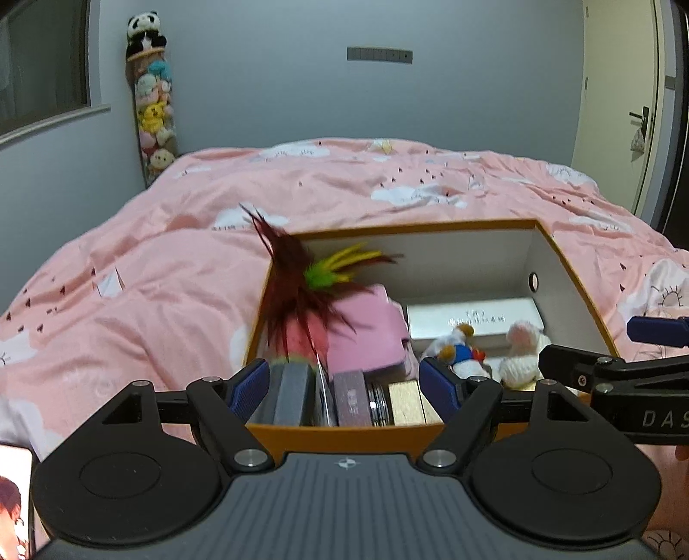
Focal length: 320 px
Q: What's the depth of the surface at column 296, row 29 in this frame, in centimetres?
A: Approx. 155.0 cm.
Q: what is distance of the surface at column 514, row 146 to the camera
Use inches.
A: Approx. 80.4 in.
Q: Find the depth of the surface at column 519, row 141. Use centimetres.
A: Approx. 201.7 cm.
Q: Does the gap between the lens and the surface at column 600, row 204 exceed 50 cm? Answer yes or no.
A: Yes.
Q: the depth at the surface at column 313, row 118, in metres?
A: Approx. 1.907 m.
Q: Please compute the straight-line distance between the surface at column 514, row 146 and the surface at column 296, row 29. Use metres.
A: Approx. 1.777 m.
